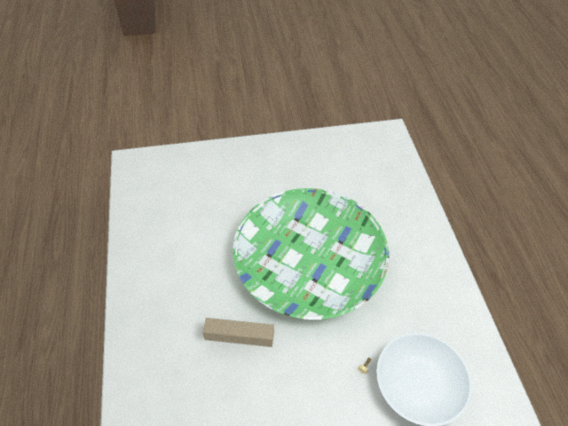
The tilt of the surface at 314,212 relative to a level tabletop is 25 degrees.
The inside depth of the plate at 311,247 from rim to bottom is 26 millimetres.
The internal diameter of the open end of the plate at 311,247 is 244 millimetres.
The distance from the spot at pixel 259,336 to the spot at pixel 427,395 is 248 millimetres.
